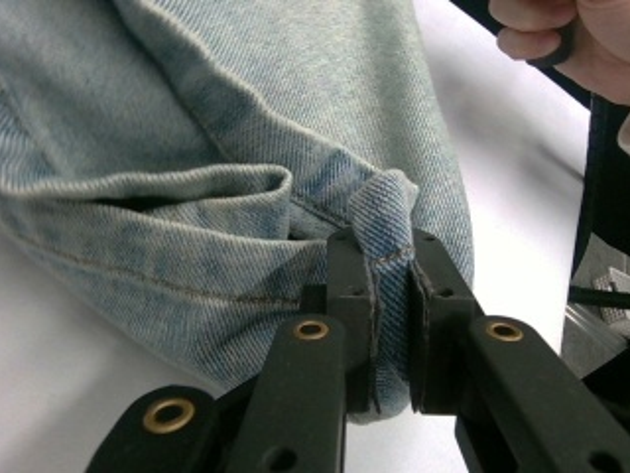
Not the pixel distance, the real one: how far is the point at x=73, y=60 from the point at x=144, y=332?
The estimated distance from the point at x=144, y=332 to the point at x=73, y=60 is 6.6 centimeters.
Does the point at x=418, y=349 lie farther from the camera than the point at x=266, y=237? True or false?
False
How much distance separates the camera from the point at x=144, y=332?
From the lens, the point at x=144, y=332 is about 9.7 centimeters away.
The point at x=396, y=263 — depth?
The point at x=396, y=263 lies at roughly 9.1 centimeters from the camera.
How far away does the point at x=402, y=345 sit from the point where this was shot?
From where the picture was taken, the point at x=402, y=345 is about 9.0 centimeters away.
Check whether the distance from the camera to the point at x=63, y=215 exceeds 14 centimeters. True or false?
False
So how far away from us is the point at x=73, y=60 in this picture?
Relative to the camera, the point at x=73, y=60 sits at a depth of 10.4 centimeters.
